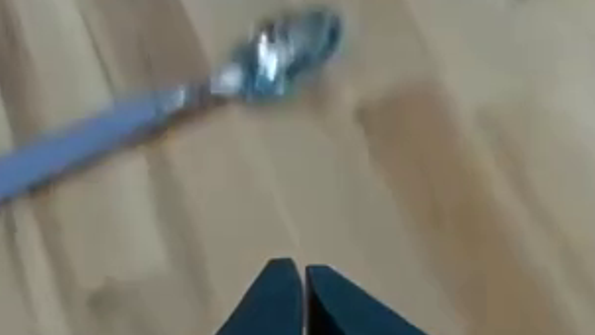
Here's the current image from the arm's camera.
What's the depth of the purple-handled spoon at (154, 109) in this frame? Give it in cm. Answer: 25.6 cm
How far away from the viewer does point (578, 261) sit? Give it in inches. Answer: 9.2 in
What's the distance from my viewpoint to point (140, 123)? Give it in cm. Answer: 25.3 cm
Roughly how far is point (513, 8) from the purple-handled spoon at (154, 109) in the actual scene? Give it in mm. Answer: 156 mm
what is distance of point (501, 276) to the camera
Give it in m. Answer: 0.232 m
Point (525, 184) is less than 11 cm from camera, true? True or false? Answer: false
